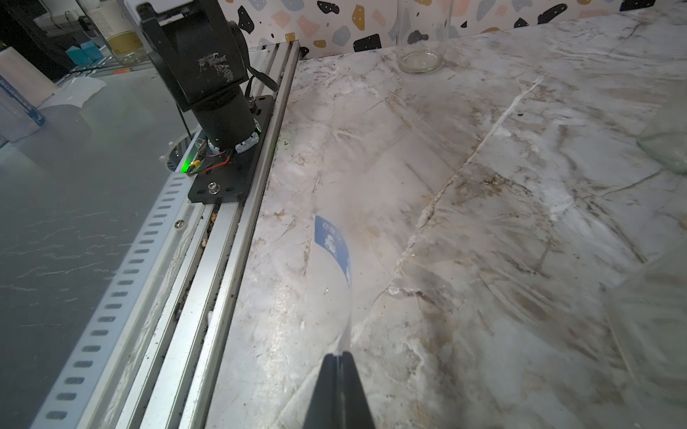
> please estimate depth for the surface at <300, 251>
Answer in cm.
25.2
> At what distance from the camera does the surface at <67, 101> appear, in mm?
509
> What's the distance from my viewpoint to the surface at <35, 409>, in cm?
19.4
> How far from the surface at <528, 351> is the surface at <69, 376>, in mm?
346
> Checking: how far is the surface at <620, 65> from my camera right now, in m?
0.358
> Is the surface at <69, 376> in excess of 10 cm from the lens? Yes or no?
yes
